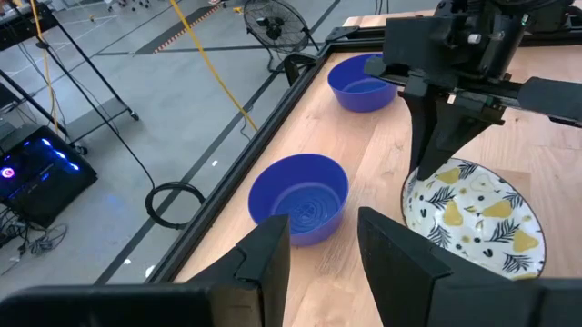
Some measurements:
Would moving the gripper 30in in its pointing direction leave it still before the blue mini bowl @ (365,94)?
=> No
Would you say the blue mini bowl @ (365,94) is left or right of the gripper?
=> It's right for the blue mini bowl @ (365,94).
